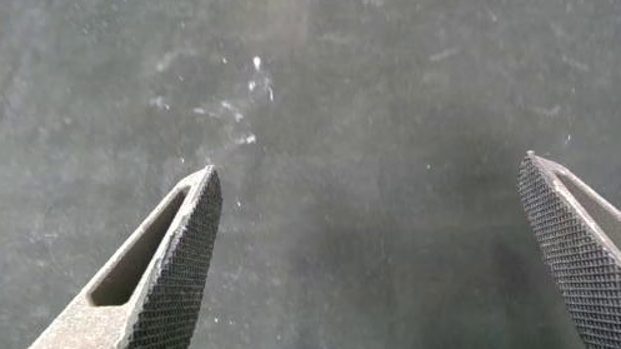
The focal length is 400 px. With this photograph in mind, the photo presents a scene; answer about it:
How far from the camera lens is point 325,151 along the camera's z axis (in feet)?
0.79

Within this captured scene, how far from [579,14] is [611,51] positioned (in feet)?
0.12

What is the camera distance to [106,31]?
299 millimetres

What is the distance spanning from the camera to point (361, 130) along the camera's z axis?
0.794 feet

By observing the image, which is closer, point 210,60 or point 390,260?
point 390,260

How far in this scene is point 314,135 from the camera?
245 mm

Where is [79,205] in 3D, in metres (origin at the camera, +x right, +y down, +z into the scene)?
(-0.134, 0.018, 0.243)

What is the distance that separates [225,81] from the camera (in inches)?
10.60

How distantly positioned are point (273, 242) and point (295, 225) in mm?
15

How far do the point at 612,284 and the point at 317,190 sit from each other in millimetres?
161

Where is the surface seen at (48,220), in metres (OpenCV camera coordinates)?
(-0.151, 0.027, 0.241)

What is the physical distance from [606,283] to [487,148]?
0.501ft

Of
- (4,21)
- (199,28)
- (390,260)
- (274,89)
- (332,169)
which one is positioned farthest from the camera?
(4,21)

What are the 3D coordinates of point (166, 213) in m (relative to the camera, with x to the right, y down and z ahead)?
(-0.037, 0.010, 0.106)

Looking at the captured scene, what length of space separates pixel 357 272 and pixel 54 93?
0.23 metres

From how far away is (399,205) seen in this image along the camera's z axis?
219 millimetres

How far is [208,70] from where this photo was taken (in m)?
0.27

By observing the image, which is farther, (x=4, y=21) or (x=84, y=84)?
(x=4, y=21)

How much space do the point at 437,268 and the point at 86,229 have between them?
19.6cm

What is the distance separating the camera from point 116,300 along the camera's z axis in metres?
0.09

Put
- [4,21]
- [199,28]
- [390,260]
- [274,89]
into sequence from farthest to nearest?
[4,21] > [199,28] > [274,89] > [390,260]

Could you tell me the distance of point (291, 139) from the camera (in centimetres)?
24.5

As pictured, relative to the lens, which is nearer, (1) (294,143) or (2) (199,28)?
(1) (294,143)
